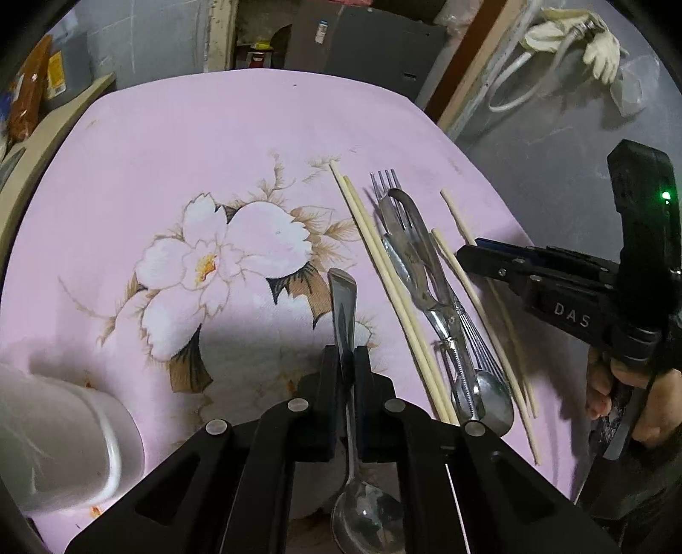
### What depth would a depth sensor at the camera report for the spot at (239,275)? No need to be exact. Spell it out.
One hundred twenty-four millimetres.

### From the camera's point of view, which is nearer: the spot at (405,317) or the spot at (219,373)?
The spot at (219,373).

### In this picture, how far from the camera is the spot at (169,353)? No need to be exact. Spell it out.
Ninety-nine millimetres.

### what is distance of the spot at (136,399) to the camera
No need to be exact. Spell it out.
Eighty-five millimetres.

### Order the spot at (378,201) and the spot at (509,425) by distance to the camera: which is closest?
The spot at (509,425).

